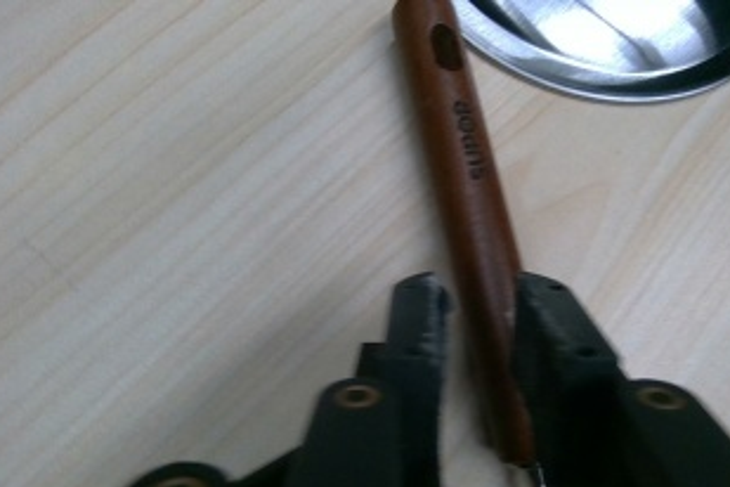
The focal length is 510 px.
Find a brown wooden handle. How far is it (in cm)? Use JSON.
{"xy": [426, 29], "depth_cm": 13.9}
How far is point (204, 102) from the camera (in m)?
0.14
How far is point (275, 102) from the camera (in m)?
0.14
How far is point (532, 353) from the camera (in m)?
0.09
